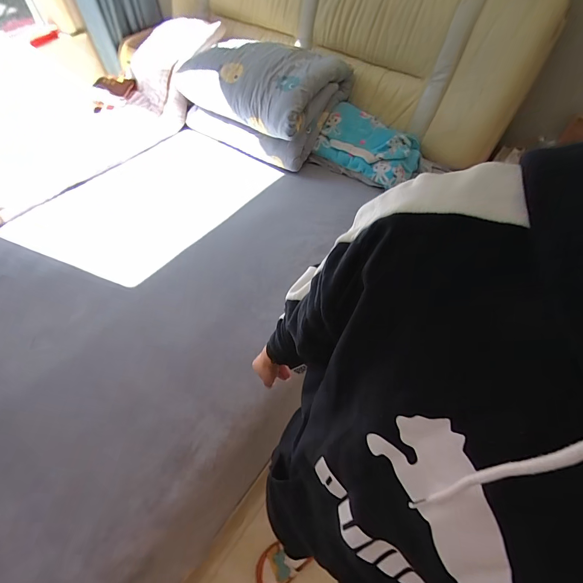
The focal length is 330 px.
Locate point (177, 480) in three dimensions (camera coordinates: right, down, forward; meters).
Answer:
(-0.281, 0.465, 0.810)

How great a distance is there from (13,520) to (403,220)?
1.065m

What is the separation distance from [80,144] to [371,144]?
1617mm

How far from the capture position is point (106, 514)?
767 millimetres

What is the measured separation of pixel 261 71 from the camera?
124.1cm

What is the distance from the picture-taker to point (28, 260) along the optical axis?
1123mm

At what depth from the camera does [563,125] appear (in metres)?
1.352

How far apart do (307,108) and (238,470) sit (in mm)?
1286

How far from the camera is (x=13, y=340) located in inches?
38.07

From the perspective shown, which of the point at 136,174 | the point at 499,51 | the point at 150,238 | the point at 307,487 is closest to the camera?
the point at 307,487

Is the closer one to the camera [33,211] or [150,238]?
[33,211]

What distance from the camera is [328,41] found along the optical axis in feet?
4.975

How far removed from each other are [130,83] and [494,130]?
1.854m

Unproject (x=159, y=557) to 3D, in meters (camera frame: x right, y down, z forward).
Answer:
(-0.317, 0.640, 0.791)

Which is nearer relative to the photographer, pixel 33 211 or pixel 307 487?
pixel 307 487

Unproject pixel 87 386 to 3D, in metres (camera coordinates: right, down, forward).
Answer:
(-0.558, 0.260, 0.900)

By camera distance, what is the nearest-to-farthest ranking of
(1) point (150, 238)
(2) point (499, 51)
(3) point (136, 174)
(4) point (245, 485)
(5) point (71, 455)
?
(5) point (71, 455), (4) point (245, 485), (2) point (499, 51), (3) point (136, 174), (1) point (150, 238)

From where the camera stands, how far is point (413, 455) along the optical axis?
225 millimetres

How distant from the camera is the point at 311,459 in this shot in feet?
1.179

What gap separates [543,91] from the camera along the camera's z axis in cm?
129.1

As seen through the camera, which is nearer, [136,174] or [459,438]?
[459,438]

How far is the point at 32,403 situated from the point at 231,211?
1238mm

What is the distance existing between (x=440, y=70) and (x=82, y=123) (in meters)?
1.770
